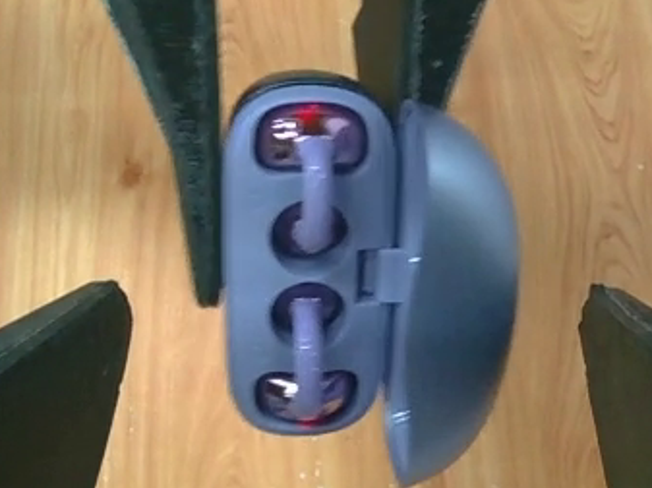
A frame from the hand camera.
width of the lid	1.7cm
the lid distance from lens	11.8cm
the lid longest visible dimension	5.6cm
